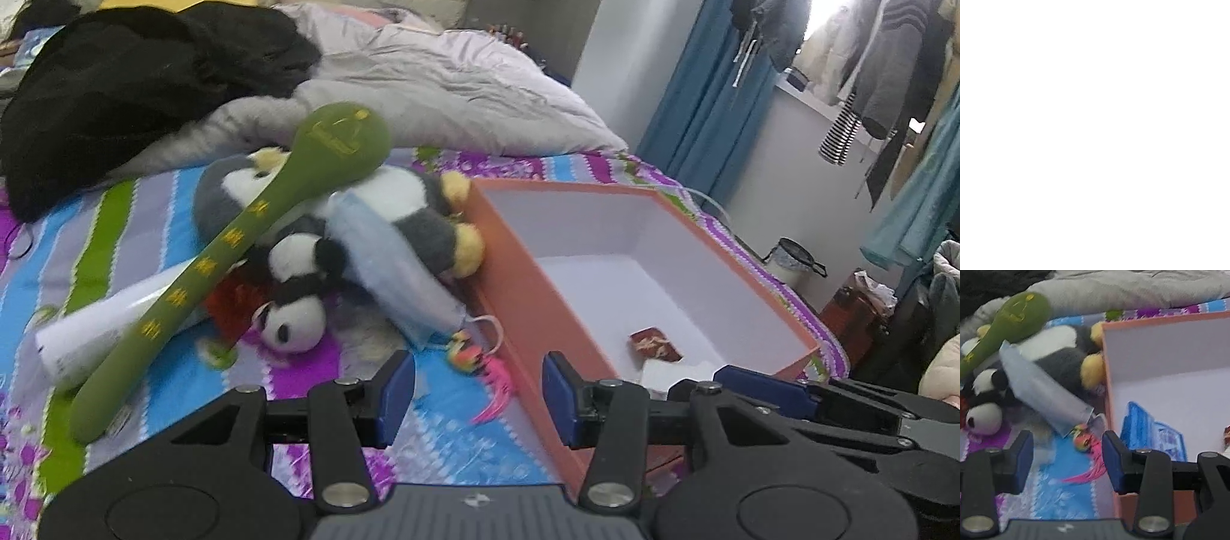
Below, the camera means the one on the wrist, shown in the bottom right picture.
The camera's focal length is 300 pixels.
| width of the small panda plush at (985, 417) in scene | 7.8 centimetres. |
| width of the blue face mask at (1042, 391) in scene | 5.4 centimetres. |
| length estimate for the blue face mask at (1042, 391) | 15.1 centimetres. |
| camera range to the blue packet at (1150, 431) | 35.4 centimetres. |
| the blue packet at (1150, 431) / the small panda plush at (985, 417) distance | 24.4 centimetres. |
